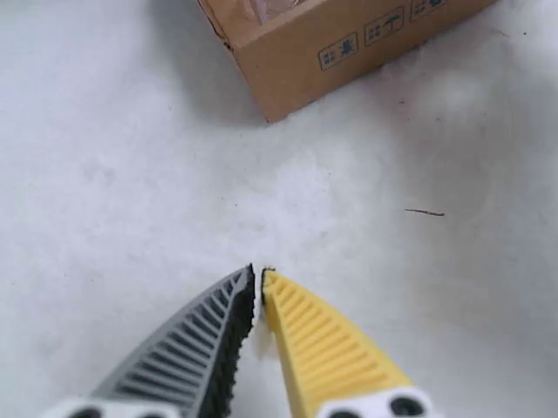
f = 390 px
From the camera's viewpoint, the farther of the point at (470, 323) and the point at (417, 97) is the point at (417, 97).
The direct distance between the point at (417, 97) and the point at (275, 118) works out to 6 cm.
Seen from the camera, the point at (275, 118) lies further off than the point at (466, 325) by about 5 cm.
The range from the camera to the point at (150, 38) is 24 cm.
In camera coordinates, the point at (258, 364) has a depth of 15 cm.
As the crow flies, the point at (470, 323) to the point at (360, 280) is 4 cm.
